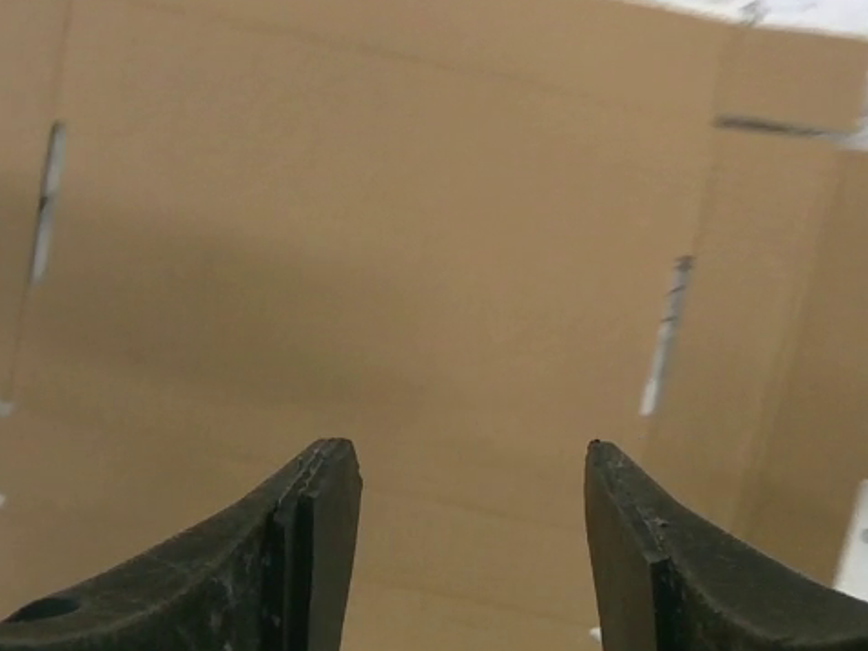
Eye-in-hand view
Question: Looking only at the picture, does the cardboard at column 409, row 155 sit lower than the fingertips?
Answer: No.

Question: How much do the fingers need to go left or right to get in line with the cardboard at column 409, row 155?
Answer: That's 2.2 cm to the left.

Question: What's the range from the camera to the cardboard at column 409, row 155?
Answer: Around 24.5 cm.

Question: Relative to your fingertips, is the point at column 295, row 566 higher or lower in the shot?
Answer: The point at column 295, row 566 is lower in the shot.

